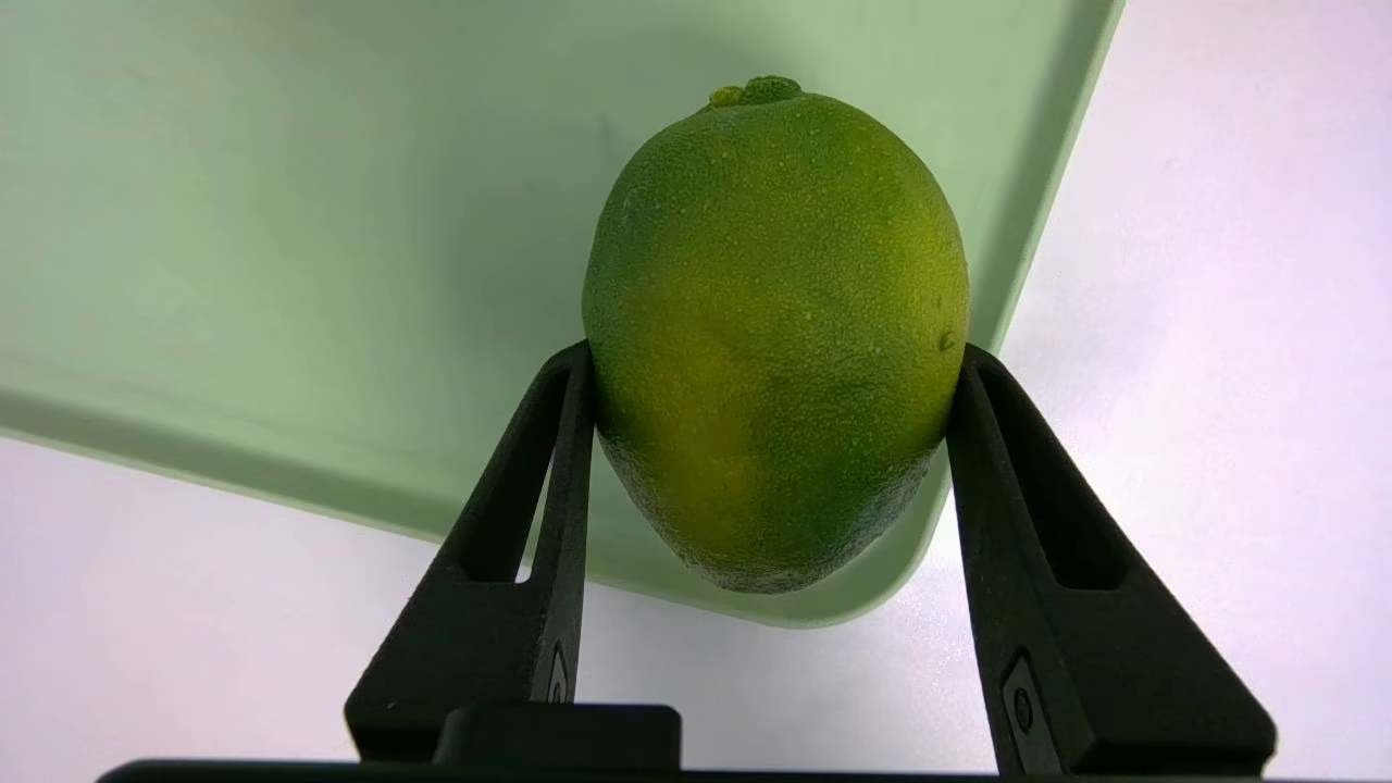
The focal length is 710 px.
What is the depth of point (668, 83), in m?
0.17
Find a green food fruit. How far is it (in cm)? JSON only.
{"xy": [775, 302], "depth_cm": 9.8}
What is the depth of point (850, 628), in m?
0.21
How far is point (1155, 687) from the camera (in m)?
0.07
